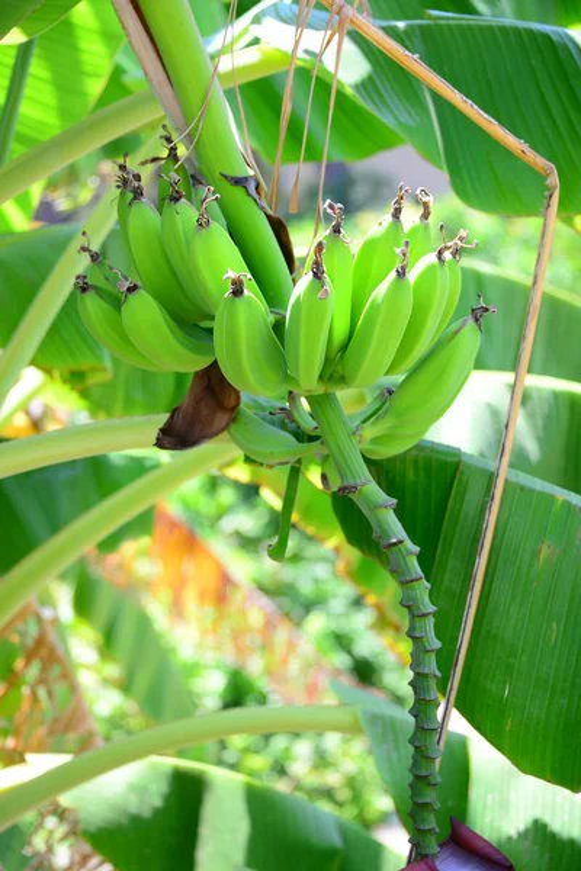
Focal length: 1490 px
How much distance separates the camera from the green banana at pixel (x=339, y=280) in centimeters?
131
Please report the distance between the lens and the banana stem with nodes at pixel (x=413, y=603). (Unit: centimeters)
123
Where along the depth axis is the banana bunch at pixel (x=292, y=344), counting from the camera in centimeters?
126
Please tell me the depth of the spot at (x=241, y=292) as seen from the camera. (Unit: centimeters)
124
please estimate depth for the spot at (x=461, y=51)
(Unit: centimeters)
178
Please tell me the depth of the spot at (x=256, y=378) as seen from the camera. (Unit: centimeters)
129
